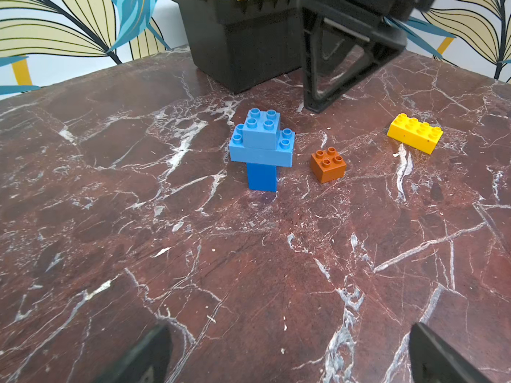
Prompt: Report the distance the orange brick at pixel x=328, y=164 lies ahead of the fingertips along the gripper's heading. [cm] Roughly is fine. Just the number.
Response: 20

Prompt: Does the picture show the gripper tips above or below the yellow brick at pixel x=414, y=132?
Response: below

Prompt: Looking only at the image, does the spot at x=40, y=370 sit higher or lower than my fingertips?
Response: lower

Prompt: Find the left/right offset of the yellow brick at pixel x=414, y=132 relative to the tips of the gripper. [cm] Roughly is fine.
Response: right 17

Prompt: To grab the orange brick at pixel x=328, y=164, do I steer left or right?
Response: right

